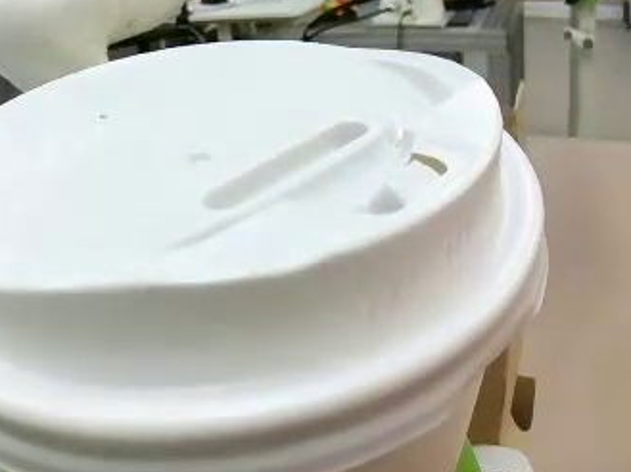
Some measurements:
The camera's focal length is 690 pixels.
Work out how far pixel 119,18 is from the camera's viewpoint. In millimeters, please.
606 mm.
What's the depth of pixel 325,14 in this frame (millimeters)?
2079 mm.
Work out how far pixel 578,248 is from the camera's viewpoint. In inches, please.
20.8 in.
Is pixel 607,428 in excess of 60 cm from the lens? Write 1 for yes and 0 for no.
0
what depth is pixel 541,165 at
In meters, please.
0.677 m.
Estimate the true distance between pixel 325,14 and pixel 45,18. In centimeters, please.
162.6 cm.
